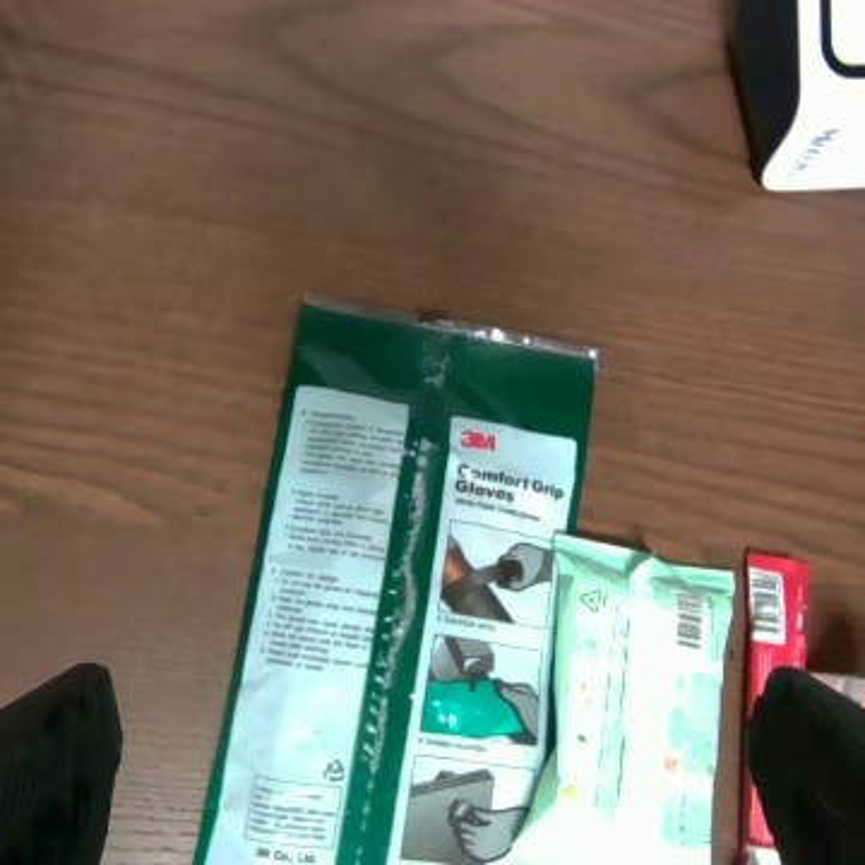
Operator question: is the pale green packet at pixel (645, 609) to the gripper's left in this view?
No.
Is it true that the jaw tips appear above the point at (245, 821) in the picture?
Yes.
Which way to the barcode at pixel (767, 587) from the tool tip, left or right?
right
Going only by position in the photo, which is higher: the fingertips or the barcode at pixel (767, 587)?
The barcode at pixel (767, 587).
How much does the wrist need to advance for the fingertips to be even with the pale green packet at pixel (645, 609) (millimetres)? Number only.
192
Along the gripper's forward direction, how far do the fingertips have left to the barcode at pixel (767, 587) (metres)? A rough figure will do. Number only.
0.22
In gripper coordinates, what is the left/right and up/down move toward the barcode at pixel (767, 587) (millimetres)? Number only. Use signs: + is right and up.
154, -146
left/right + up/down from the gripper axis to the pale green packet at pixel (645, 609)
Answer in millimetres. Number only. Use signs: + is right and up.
91, -139
